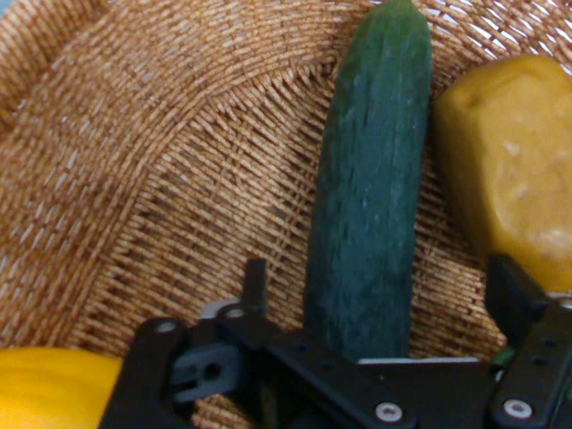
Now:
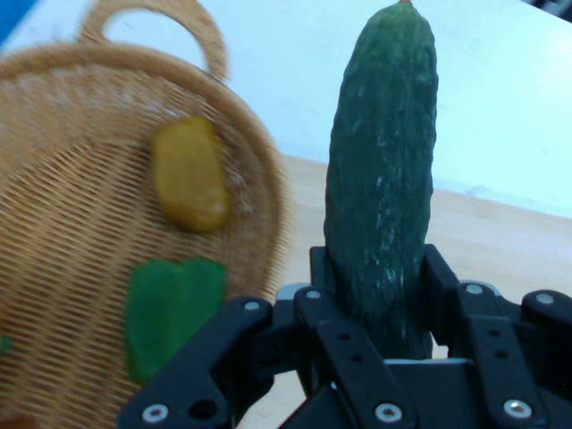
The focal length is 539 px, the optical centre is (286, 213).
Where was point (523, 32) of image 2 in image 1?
out of view
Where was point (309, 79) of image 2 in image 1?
out of view
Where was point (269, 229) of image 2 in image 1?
out of view
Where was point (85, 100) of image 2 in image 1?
out of view
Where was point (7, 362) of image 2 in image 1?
out of view
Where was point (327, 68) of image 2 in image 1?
out of view
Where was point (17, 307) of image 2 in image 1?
hidden
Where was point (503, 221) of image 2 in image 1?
out of view
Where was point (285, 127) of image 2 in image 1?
out of view
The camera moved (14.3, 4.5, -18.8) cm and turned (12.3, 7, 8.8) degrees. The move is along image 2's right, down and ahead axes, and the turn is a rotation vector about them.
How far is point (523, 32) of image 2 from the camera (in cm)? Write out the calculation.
Match in image 1: out of view, so can't triangulate
Depth ≈ 59.7 cm
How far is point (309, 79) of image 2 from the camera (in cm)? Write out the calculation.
Match in image 1: out of view, so can't triangulate
Depth ≈ 51.8 cm
